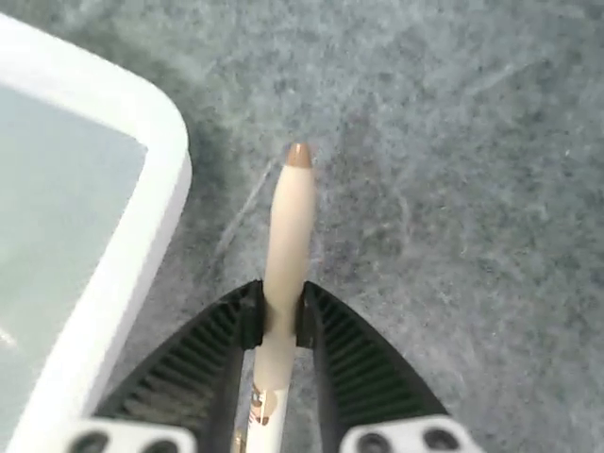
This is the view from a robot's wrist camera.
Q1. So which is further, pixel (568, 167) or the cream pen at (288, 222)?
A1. pixel (568, 167)

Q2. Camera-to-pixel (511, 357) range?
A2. 0.15 metres

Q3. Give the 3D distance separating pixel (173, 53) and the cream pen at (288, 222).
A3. 0.07 metres

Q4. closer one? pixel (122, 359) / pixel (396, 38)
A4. pixel (396, 38)

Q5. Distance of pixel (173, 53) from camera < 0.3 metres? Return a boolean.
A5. true

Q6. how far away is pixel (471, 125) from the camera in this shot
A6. 0.14 metres

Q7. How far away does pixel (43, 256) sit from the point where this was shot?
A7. 0.14 metres

